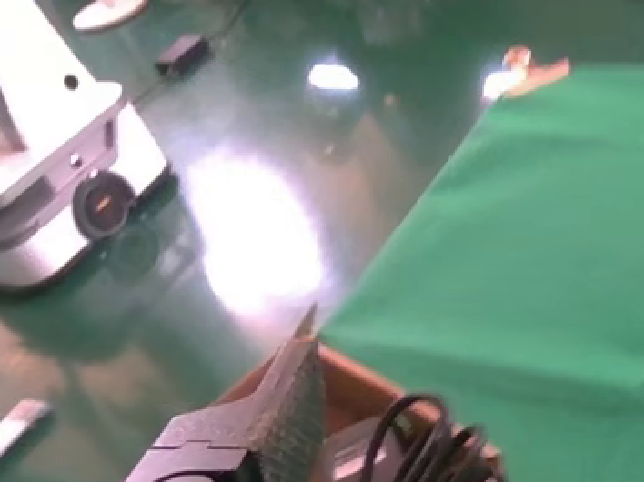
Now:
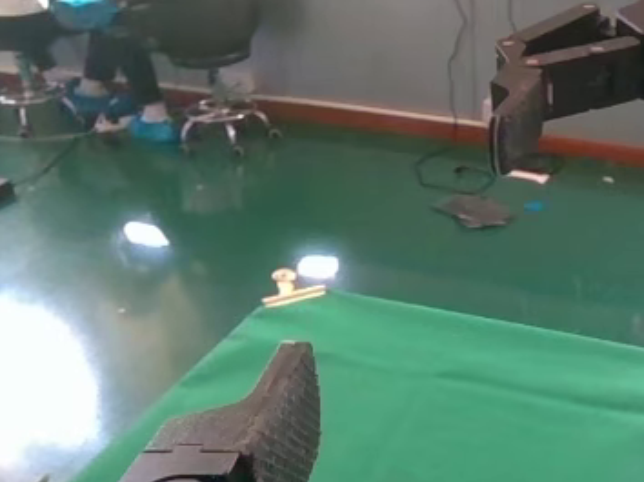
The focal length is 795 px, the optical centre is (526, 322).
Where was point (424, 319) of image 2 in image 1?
out of view
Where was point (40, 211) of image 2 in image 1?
[236, 64]
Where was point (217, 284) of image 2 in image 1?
[415, 113]
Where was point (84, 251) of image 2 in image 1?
[282, 99]
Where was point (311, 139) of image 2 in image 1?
out of view
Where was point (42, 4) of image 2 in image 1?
out of view
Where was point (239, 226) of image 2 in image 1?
[426, 48]
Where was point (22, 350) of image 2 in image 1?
[248, 200]
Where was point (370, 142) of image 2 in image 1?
out of view
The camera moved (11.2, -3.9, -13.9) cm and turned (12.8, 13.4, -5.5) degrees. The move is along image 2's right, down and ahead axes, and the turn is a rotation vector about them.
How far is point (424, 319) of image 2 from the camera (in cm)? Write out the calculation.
In image 1: out of view, so can't triangulate
Depth ≈ 91.7 cm
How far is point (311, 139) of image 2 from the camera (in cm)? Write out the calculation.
In image 1: out of view, so can't triangulate
Depth ≈ 348.1 cm
